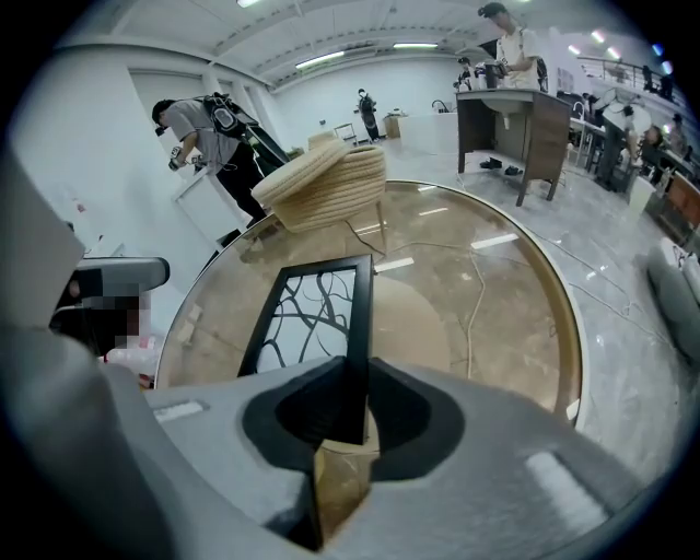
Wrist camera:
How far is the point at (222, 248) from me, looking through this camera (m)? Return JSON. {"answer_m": 1.49}
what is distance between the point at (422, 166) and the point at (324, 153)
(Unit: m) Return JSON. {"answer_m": 2.08}
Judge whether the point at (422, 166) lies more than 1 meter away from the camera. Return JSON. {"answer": true}
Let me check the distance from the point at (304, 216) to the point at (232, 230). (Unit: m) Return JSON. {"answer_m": 1.62}
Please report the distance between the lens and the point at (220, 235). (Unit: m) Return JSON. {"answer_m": 1.37}
